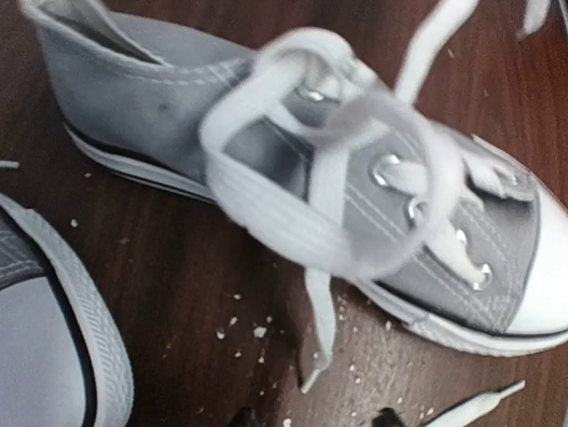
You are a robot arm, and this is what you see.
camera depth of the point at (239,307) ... 13.9 cm
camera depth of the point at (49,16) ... 8.5 cm
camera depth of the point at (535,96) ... 19.3 cm
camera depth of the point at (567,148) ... 18.7 cm
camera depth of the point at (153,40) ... 11.3 cm
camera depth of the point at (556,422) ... 14.2 cm
